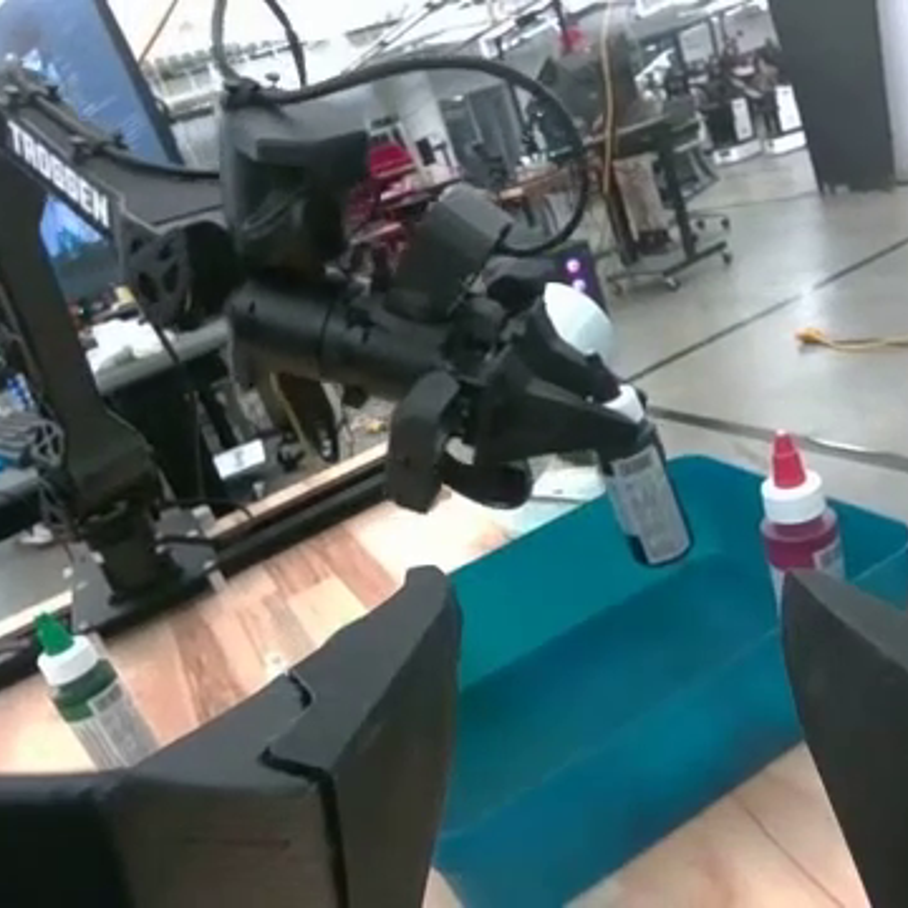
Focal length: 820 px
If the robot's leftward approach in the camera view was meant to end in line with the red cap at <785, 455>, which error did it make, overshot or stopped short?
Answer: Overshot
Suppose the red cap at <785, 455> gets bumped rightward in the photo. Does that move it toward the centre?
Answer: No
